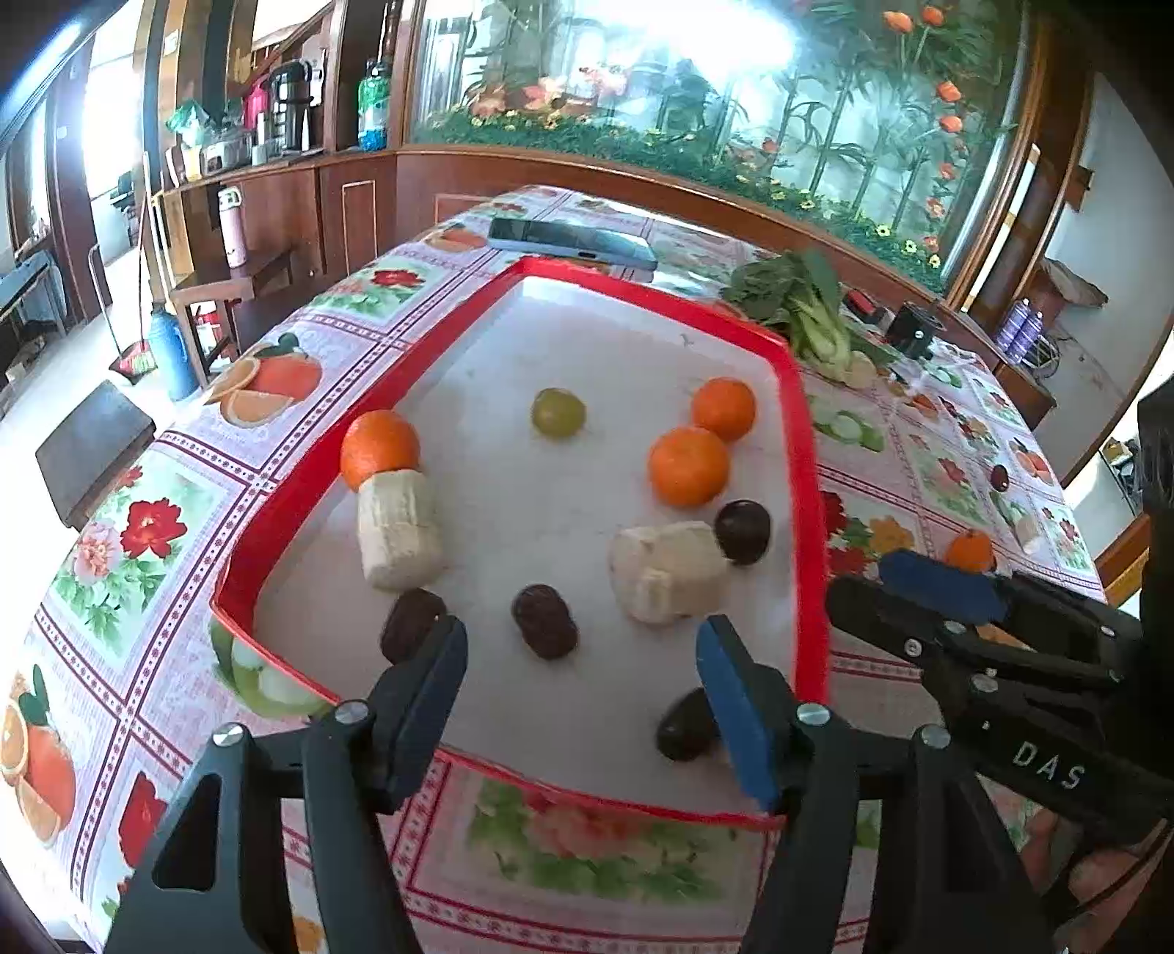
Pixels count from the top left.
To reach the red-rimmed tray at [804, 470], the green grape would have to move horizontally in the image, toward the right.
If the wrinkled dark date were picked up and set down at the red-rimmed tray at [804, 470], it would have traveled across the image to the right.
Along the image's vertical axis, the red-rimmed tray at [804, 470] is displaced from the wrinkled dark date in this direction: up.
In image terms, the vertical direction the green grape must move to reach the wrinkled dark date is down.
